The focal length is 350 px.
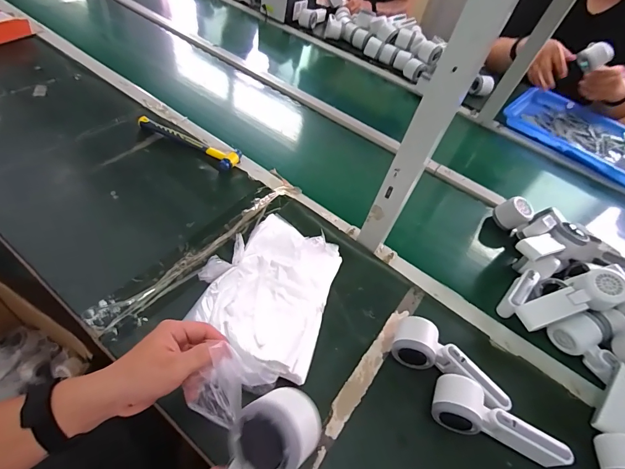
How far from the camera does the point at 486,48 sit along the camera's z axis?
40.4cm

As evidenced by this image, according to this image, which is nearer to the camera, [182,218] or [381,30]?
[182,218]

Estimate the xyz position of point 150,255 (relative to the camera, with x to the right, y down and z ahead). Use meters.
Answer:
(-0.270, 0.034, 0.564)

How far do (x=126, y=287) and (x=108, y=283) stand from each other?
1.15 inches

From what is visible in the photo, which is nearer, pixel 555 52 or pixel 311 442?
pixel 311 442

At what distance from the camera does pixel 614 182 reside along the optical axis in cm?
101.2

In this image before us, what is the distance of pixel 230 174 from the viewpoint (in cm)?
72.2

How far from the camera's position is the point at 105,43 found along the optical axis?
133.4cm

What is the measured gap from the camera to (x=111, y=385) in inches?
12.32

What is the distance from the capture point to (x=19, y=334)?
3.219ft

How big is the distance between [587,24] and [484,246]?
1.05 meters

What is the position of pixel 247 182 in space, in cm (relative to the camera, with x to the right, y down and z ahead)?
(-13.7, -10.7, 72.0)

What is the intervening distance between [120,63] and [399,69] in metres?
1.09

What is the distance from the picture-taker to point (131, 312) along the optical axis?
495 mm

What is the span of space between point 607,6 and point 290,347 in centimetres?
155.4

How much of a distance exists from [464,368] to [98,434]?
573 mm

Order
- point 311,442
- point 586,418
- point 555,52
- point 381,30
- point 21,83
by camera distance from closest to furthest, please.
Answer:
point 311,442 → point 586,418 → point 21,83 → point 555,52 → point 381,30

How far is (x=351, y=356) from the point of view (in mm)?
526

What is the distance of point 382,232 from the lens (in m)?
0.61

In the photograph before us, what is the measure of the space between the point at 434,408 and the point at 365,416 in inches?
3.50

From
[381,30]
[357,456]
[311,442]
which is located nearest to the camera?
[311,442]

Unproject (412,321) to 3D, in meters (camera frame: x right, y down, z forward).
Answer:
(0.142, 0.125, 0.527)
